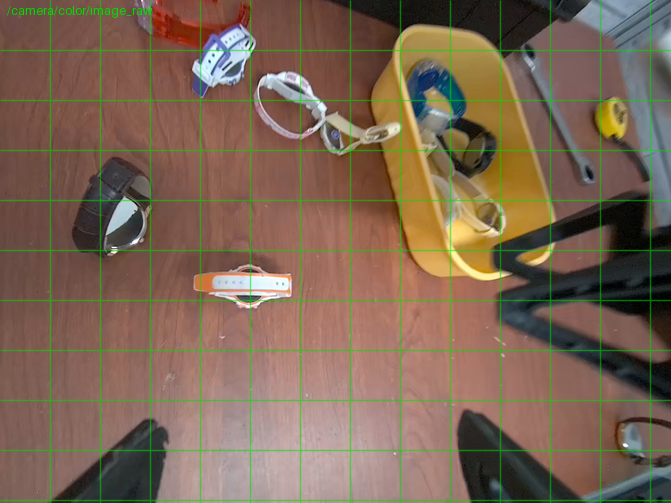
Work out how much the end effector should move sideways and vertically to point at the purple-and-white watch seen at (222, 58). Left: 8 centimetres; up: 10 centimetres.
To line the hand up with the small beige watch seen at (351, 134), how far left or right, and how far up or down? Right: 3 centimetres; up: 4 centimetres.
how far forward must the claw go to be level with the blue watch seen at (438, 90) About 35 centimetres.
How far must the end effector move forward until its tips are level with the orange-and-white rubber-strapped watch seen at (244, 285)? About 13 centimetres.
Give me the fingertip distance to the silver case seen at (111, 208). About 17 centimetres.
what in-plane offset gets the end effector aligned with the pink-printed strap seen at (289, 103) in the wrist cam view Left: 3 centimetres; up: 7 centimetres.
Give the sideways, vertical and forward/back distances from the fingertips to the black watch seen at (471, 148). Right: 19 centimetres; up: 2 centimetres; forward: 32 centimetres.
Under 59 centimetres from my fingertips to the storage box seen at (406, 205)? Yep.
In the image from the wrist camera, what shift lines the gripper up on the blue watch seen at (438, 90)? Right: 15 centimetres; up: 8 centimetres.
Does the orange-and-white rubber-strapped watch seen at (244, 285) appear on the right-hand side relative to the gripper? Nope.
